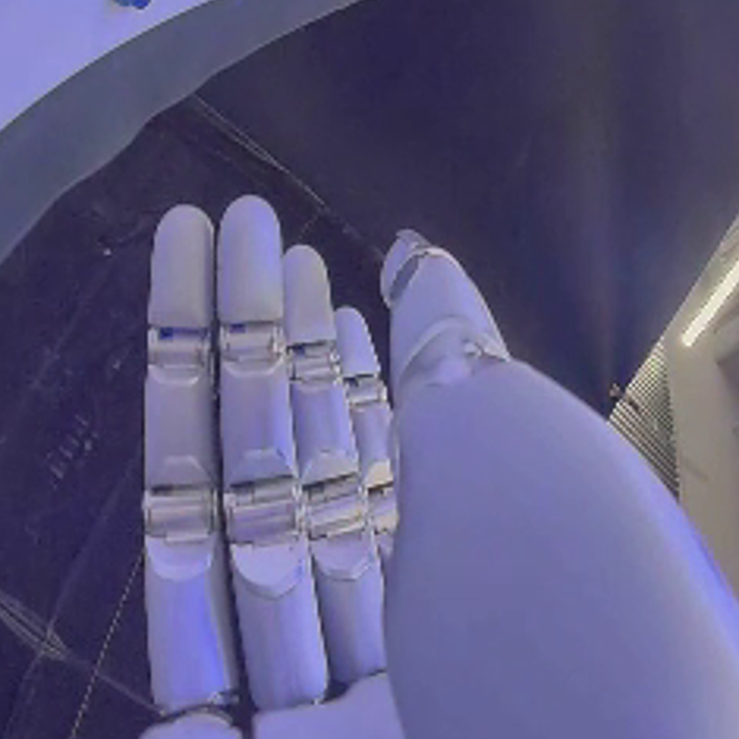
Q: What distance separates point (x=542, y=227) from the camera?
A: 1022 mm
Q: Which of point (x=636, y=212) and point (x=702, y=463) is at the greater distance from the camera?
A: Point (x=702, y=463)
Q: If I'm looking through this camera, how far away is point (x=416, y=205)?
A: 1023 mm
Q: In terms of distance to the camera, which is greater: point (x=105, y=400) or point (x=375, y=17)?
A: Point (x=375, y=17)
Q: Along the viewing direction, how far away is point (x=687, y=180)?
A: 915 mm
